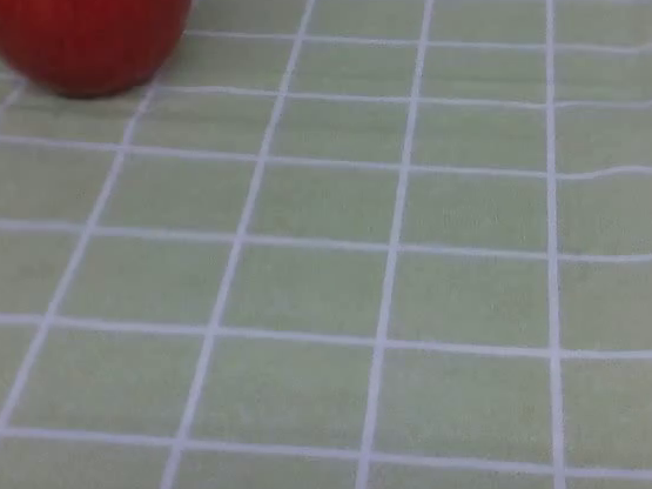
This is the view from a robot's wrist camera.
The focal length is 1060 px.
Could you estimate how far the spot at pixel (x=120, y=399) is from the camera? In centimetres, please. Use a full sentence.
Measured from the camera, the spot at pixel (x=120, y=399) is 28.6 centimetres away.
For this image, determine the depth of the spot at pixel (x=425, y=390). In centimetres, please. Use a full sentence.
From the lens, the spot at pixel (x=425, y=390) is about 28.1 centimetres away.
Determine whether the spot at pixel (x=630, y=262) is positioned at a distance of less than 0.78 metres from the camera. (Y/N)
Y.
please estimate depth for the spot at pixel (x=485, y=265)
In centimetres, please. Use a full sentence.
Along the camera's viewing axis, the spot at pixel (x=485, y=265) is 31.5 centimetres out.
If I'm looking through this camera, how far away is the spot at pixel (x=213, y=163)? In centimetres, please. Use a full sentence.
The depth of the spot at pixel (x=213, y=163) is 35.9 centimetres.
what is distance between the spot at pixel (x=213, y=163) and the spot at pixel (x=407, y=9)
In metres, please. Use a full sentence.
Measured in 3D, the distance from the spot at pixel (x=213, y=163) to the spot at pixel (x=407, y=9) is 0.119 metres.
